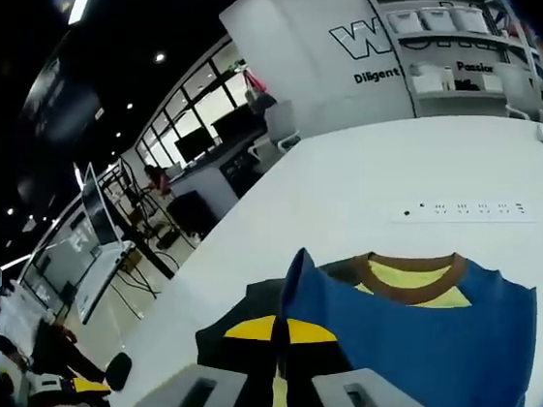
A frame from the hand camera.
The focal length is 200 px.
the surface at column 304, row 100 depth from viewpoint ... 2143 millimeters
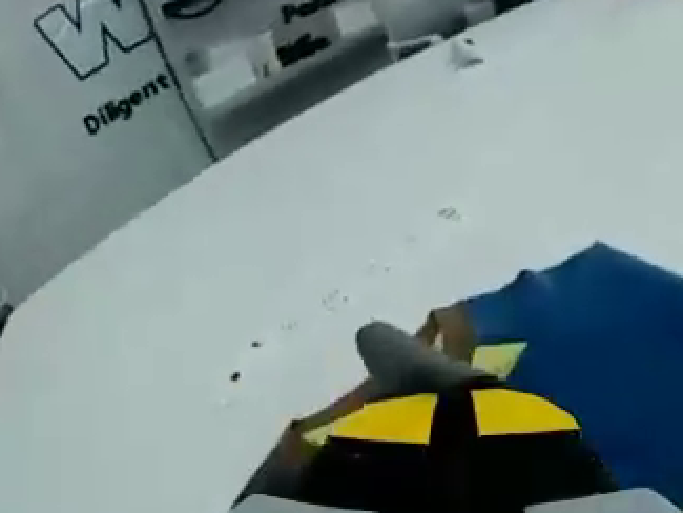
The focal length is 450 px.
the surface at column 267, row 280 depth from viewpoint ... 424 millimeters
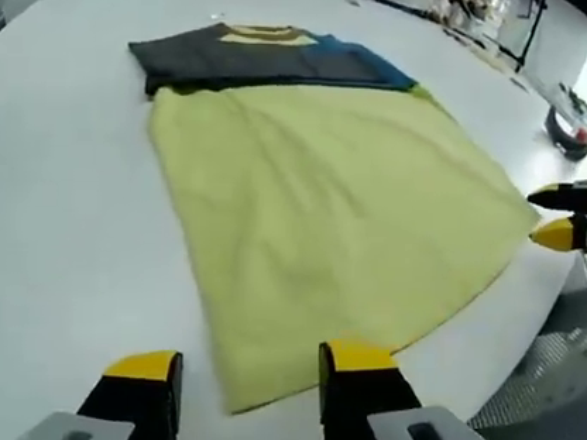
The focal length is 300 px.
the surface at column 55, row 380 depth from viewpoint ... 89 millimeters
